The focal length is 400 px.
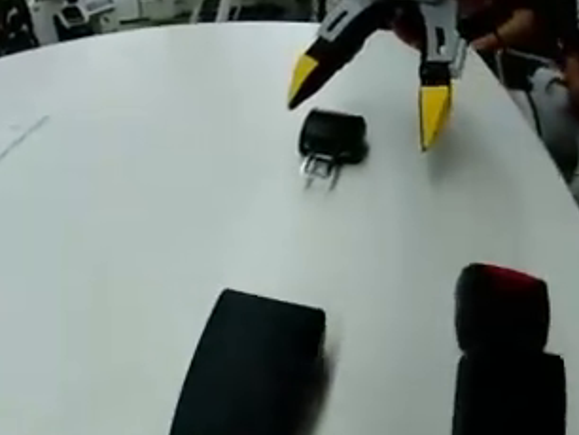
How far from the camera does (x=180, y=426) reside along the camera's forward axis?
5.16 inches

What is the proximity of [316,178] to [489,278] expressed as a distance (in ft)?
0.483

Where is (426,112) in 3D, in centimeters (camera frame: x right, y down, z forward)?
(10.5, -8.1, 28.5)

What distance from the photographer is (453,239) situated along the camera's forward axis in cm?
24.7

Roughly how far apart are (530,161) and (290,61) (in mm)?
319

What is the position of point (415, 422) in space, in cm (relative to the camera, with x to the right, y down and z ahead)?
(5.9, 9.0, 15.7)

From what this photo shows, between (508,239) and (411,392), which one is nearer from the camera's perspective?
(411,392)

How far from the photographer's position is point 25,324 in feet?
0.615

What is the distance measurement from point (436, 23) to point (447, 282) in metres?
0.202

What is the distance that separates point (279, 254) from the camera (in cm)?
23.4

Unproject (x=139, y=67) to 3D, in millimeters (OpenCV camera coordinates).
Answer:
(-205, -218, 511)

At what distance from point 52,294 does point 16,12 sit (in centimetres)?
310.8

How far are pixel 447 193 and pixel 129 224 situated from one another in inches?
8.99

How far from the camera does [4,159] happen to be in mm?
332

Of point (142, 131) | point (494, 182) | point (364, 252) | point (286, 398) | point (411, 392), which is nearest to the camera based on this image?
point (286, 398)

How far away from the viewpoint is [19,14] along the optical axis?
7.266ft

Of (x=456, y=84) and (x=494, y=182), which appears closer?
(x=494, y=182)

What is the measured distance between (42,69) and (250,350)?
674 mm

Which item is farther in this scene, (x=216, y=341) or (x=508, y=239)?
(x=508, y=239)

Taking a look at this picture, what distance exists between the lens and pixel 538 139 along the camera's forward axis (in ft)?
1.209

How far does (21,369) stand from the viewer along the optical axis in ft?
0.542

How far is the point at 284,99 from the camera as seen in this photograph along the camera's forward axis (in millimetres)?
402

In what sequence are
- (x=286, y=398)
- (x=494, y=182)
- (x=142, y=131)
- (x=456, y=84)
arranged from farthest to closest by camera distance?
(x=456, y=84) → (x=142, y=131) → (x=494, y=182) → (x=286, y=398)
